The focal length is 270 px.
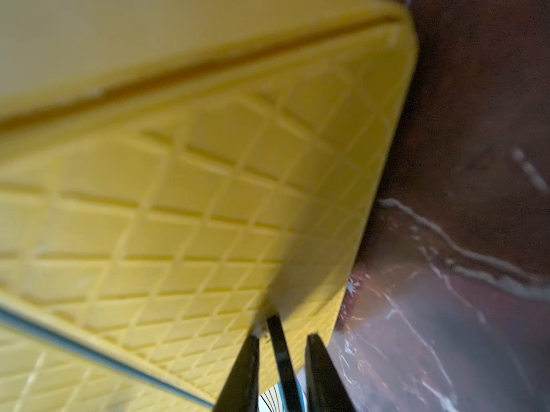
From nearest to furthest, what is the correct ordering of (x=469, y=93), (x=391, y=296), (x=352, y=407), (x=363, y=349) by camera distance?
(x=469, y=93), (x=352, y=407), (x=391, y=296), (x=363, y=349)

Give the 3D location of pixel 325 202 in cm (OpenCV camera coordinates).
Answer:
(1.2, -0.1, 6.3)

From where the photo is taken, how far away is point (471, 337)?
6.6 cm

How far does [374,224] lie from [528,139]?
0.049 meters

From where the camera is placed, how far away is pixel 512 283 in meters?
0.051

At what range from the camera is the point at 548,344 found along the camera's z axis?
49mm

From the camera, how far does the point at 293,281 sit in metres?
0.083

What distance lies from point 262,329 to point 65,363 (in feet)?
0.188

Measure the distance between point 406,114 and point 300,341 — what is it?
110 mm

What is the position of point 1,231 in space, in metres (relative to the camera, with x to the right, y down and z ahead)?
(-0.035, 0.003, 0.035)

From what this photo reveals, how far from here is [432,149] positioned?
55 mm

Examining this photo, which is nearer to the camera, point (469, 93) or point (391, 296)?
point (469, 93)

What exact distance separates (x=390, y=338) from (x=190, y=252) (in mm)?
91

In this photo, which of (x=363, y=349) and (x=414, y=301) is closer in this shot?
(x=414, y=301)

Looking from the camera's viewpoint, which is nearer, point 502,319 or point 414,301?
point 502,319

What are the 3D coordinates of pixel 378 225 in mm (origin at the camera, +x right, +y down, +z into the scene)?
(32, 6, 83)

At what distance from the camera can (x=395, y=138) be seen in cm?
6.3

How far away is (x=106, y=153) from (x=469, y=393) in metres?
0.102

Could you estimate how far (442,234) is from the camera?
6.1cm

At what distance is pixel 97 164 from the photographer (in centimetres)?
3.5

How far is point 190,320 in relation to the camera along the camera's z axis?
0.069m

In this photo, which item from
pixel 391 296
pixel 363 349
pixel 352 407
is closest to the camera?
pixel 352 407
